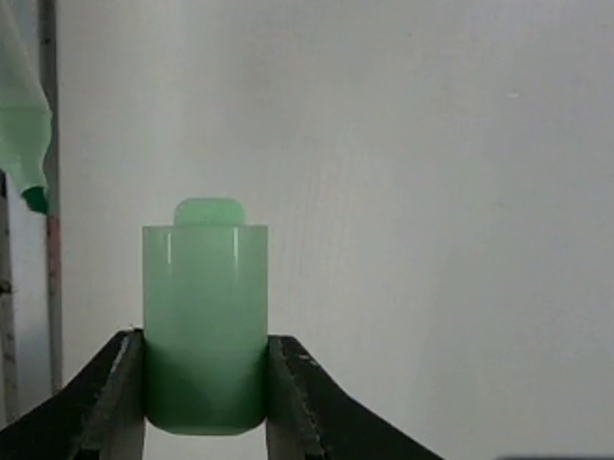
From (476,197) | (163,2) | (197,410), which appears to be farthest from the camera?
(476,197)

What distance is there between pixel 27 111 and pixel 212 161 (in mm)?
191

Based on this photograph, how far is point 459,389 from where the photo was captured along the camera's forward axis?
0.398m

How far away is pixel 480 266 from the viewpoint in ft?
1.245

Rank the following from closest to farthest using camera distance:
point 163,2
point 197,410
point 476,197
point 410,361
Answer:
point 197,410 < point 163,2 < point 476,197 < point 410,361

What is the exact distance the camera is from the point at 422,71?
1.157 ft

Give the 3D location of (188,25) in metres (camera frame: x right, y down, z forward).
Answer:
(-0.056, -0.096, 0.345)

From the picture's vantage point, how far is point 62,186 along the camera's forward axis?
0.365 m

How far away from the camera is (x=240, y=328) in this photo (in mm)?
135

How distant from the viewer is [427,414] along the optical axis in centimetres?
40.2

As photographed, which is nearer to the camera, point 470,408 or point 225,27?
point 225,27

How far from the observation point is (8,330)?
1.351 feet

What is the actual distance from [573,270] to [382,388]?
112mm

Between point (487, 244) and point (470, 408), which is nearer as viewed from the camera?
point (487, 244)

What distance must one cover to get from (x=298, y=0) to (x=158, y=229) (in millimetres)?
234

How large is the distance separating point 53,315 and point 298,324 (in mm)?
137

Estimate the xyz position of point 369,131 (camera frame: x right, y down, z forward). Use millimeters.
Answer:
(29, -47, 360)

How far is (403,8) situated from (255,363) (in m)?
0.249

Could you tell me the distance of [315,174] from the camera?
365mm

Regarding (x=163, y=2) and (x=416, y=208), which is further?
(x=416, y=208)

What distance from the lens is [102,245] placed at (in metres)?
0.374

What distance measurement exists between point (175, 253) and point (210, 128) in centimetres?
23.2

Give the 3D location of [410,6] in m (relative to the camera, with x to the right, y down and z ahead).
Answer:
(0.046, -0.101, 0.344)
